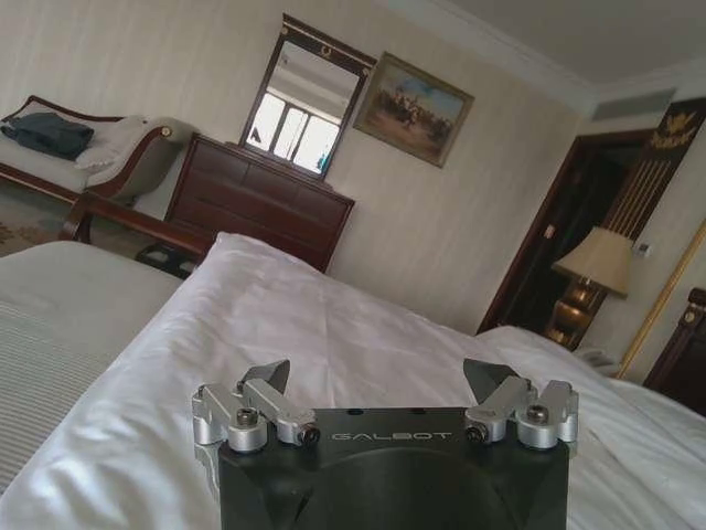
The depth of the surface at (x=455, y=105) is 3.436m.
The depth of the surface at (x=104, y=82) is 3.064m.
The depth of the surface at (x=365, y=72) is 3.251m.
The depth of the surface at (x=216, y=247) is 1.453m.
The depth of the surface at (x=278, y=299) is 1.109m.
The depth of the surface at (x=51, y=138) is 2.590m.
